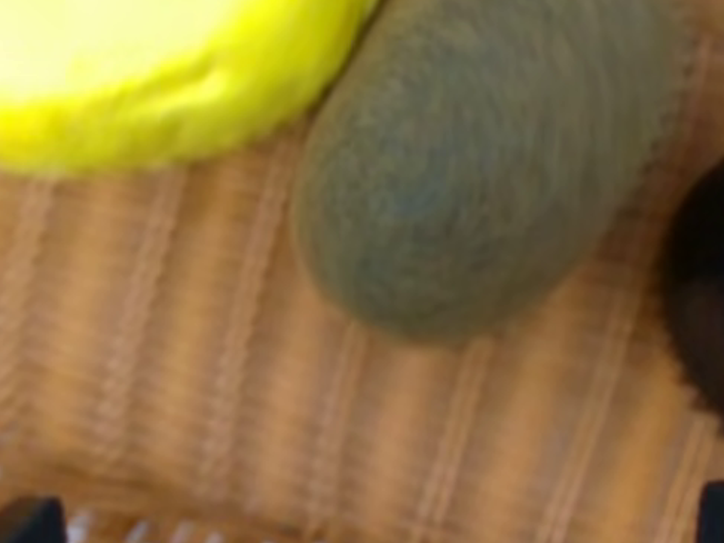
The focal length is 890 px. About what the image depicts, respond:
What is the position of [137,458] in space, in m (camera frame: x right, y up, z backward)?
(-0.054, -0.045, -0.213)

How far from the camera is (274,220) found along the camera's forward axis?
0.21 m

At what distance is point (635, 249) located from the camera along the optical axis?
0.20 meters

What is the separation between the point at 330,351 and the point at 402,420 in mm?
23

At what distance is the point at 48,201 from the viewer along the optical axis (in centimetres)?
20.9

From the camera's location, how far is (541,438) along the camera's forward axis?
0.21m

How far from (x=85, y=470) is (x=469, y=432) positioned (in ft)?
0.30

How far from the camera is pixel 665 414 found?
0.21 meters

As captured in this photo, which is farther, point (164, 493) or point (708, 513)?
point (164, 493)

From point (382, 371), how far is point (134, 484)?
6.6 centimetres

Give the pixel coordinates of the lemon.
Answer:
(128, 34)

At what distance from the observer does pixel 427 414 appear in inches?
8.15

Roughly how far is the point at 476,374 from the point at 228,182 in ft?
0.24

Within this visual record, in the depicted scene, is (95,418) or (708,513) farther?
(95,418)

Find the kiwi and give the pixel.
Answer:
(485, 139)

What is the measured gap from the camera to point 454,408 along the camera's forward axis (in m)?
0.21

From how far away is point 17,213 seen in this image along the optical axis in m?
0.21

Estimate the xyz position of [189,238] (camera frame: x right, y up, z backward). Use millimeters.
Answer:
(-40, 8, -209)
